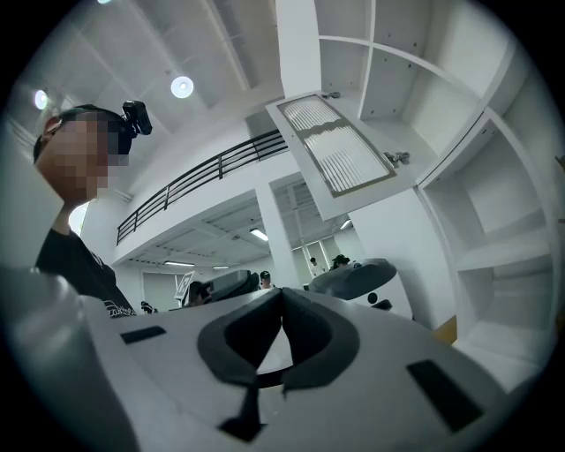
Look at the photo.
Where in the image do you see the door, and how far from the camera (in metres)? (340, 159), 0.3 meters
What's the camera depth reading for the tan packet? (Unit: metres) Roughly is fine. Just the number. No tan packet in view
